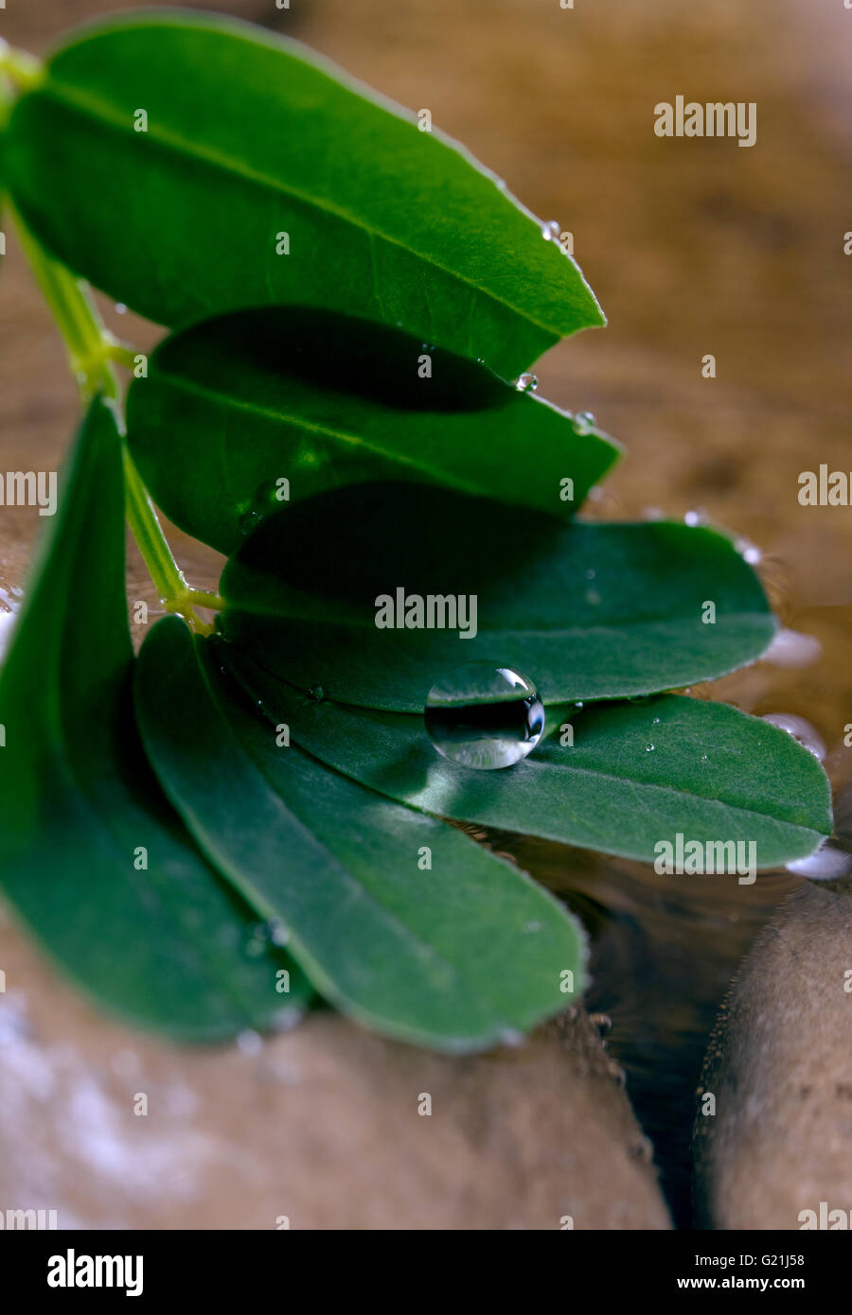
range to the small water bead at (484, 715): 0.053 m
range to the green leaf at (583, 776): 0.053 m
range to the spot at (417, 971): 0.043 m
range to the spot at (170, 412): 0.051 m
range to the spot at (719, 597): 0.060 m
